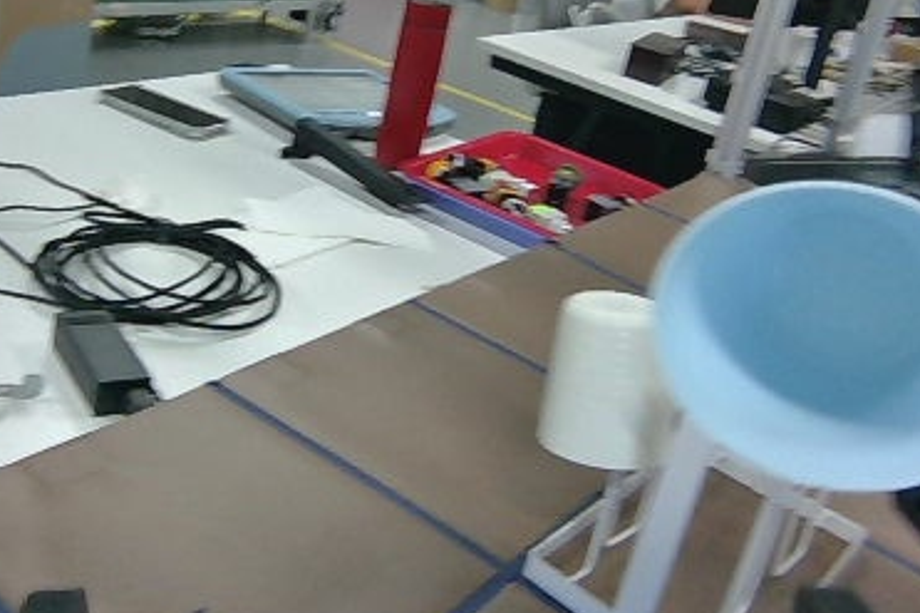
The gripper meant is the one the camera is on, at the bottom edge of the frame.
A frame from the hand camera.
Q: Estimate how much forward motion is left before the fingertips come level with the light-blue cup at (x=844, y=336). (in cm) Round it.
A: 19 cm
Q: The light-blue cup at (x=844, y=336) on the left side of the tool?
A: no
